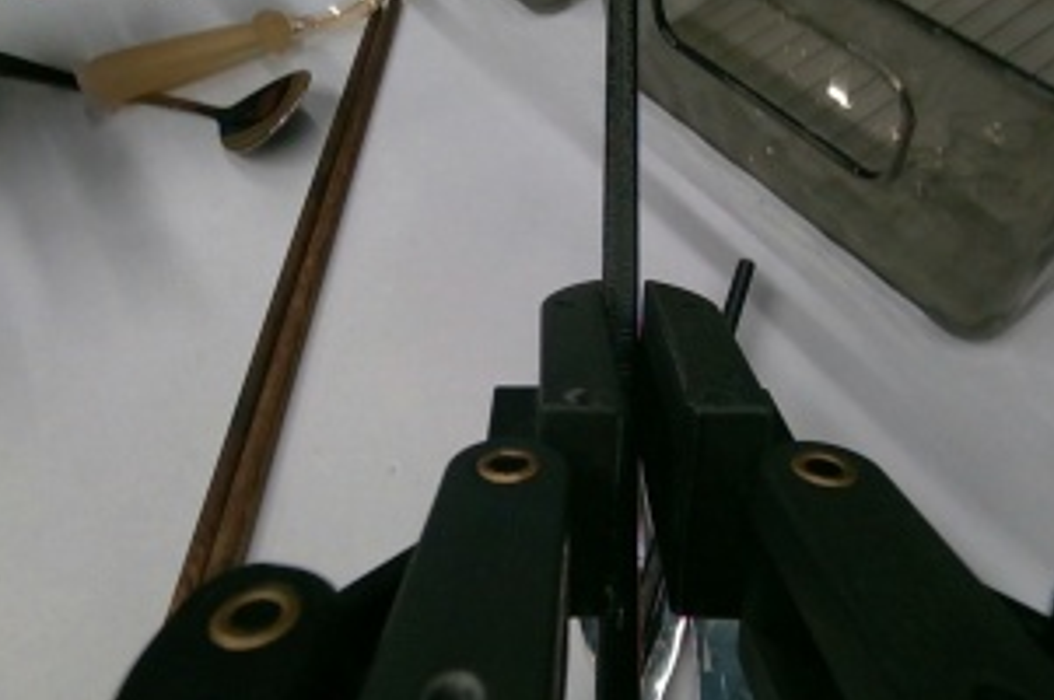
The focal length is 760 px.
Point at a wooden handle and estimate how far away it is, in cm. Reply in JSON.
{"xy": [166, 64], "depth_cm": 28.9}
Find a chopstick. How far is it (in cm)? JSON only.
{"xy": [239, 474], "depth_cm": 19.4}
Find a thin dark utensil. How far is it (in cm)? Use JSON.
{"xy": [260, 113], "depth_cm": 26.5}
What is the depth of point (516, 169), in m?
0.243
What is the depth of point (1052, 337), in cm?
18.1
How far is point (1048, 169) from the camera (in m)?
0.136
